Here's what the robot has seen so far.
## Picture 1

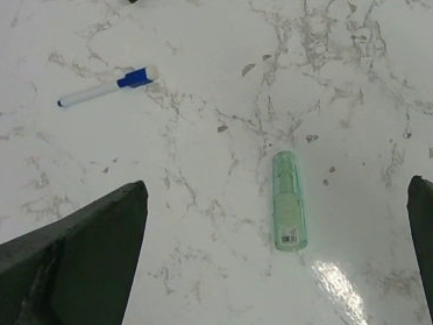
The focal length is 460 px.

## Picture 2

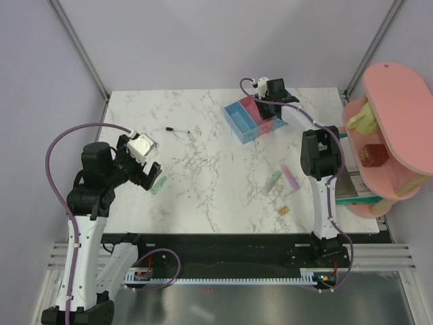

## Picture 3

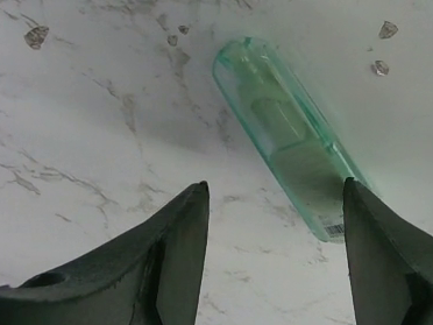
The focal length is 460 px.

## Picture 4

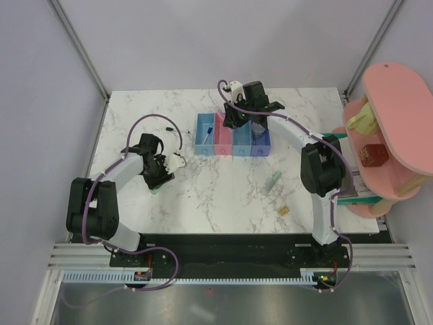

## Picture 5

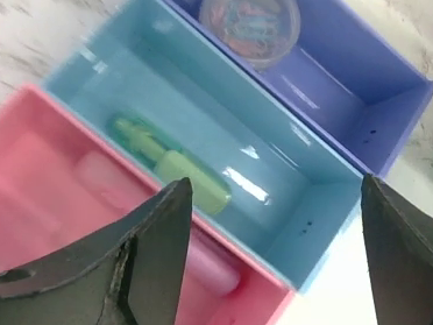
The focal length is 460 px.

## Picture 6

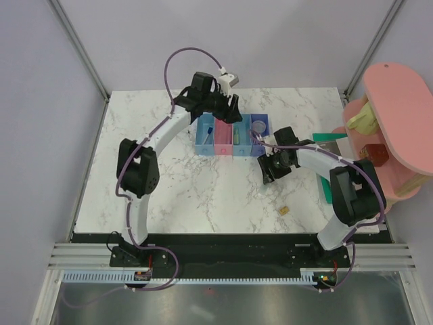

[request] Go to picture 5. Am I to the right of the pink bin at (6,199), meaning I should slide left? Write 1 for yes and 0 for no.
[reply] 1
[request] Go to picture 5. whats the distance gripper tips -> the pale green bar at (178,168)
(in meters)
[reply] Looks like 0.144 m.
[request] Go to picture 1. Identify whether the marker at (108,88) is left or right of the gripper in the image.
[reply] Easy: left.
